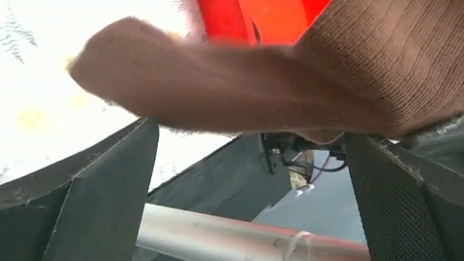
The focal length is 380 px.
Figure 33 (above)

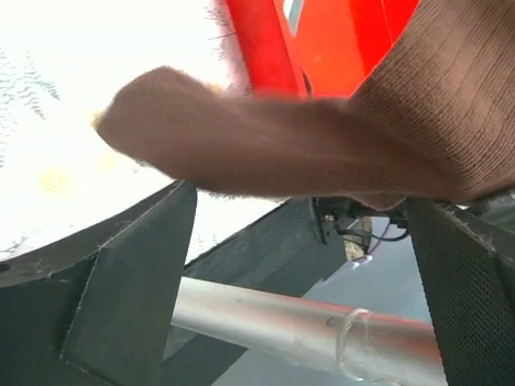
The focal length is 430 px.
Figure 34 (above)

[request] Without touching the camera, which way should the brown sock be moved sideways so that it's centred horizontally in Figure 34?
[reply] left
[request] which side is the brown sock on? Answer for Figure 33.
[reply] right
